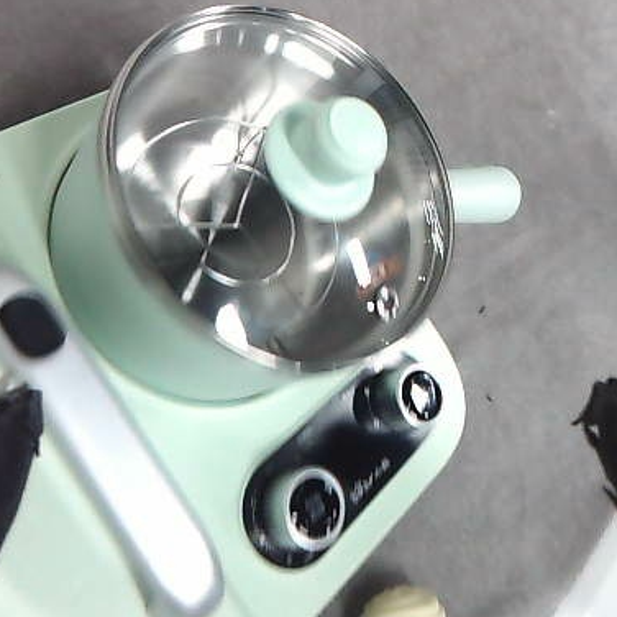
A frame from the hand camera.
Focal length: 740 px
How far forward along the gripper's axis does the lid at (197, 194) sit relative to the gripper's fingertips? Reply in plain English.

Roughly 20.3 cm.

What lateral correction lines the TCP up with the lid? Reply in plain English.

Something like 5.3 cm left.

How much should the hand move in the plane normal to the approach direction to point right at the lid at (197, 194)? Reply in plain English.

Move 5.3 cm left and 2.9 cm down.

